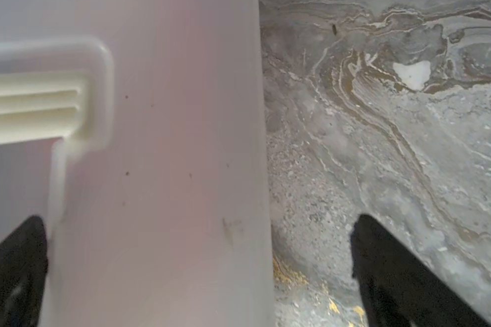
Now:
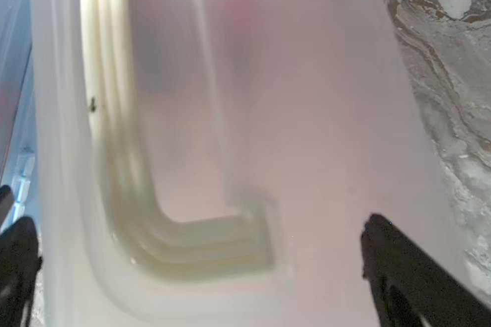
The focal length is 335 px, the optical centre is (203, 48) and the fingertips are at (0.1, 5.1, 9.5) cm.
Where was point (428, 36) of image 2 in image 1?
[389, 113]
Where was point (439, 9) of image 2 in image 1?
[397, 80]
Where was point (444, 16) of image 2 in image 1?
[403, 88]
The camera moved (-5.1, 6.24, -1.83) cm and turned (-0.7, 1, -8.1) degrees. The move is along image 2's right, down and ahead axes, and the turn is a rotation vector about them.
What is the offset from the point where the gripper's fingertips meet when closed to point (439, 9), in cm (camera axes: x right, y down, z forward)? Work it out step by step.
Match in image 1: (397, 80)
Lens distortion: small
With the camera's turn undone = (397, 80) rotated by (0.7, -1, 8.1) degrees = (383, 102)
Parallax in y = 102 - 9 = 93 px
Pixels from centre = 102 - 48 = 54 px
Depth = (focal length * move down - pixels from centre * move ahead) / parallax = (335 * 6.24 - 54 * (-1.83)) / 93 = (2090.4 - (-98.82)) / 93 = 2189.22 / 93 = 23.5 cm
Right of the camera = (x - centre x) * depth / focal length = (439 - 203) * 23.5 / 335 = 16.6 cm
Down from the camera = (y - centre y) * depth / focal length = (9 - 48) * 23.5 / 335 = -2.7 cm
From the fingertips = (right, down, depth) - fingertips = (16.6, -2.7, 23.5) - (0.1, 5.1, 9.5) = (16.5, -7.8, 14.0) cm
Would closing now pinch that exact spot? no
